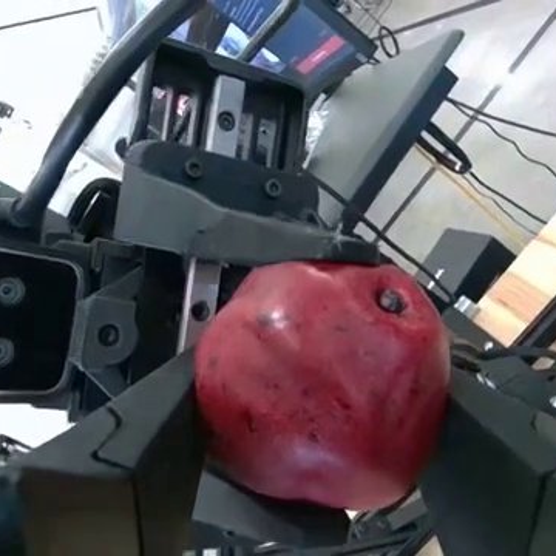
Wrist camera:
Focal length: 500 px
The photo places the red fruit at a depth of 7.7 centimeters.
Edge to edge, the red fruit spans 4.2 centimeters.
